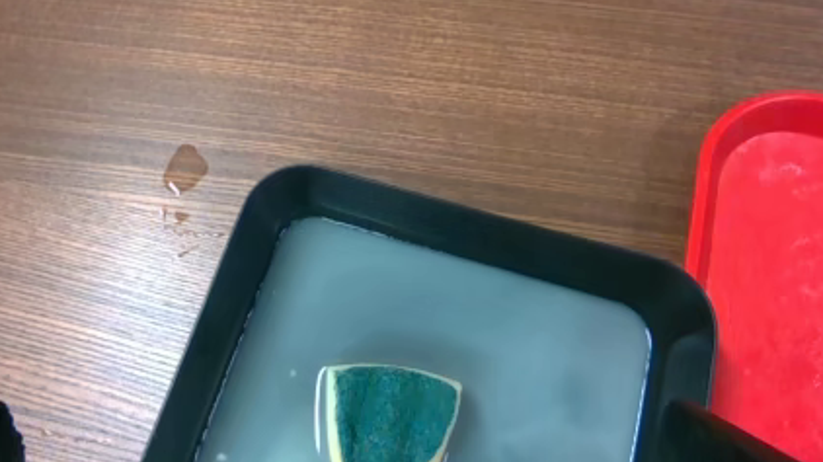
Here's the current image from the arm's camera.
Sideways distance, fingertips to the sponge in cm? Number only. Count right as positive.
+2.0
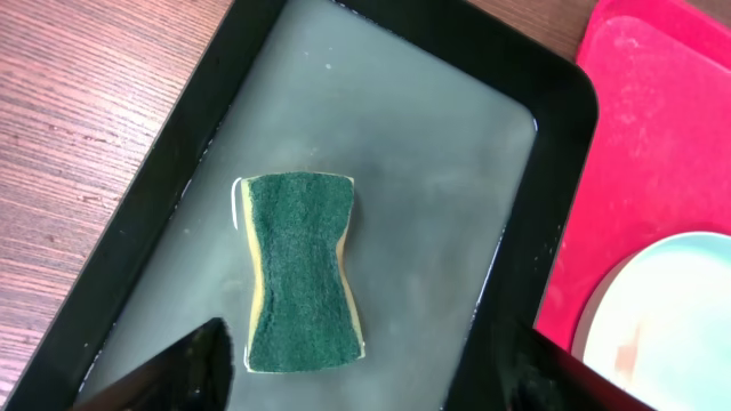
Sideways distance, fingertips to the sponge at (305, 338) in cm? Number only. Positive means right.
-2.6
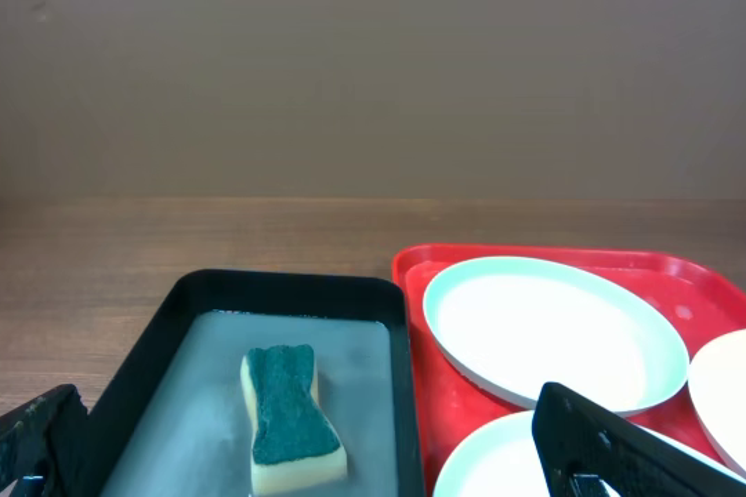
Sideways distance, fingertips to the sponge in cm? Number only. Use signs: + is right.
-0.5
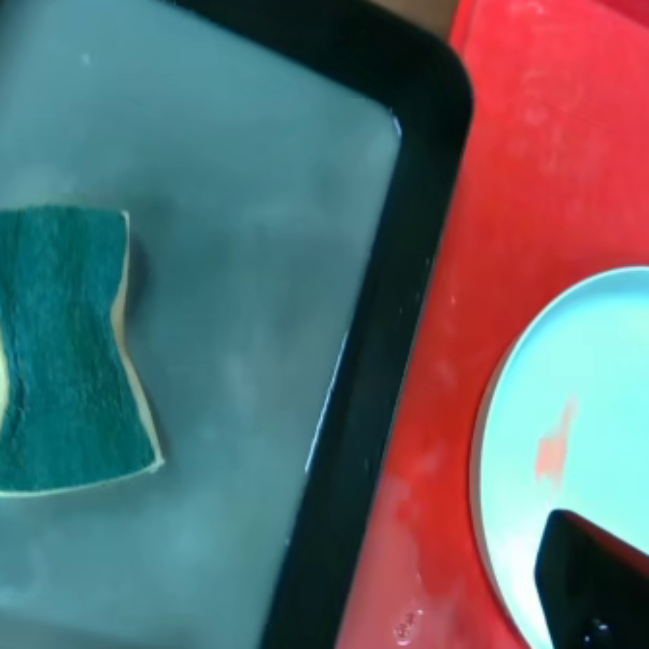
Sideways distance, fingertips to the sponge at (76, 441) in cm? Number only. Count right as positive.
-5.0
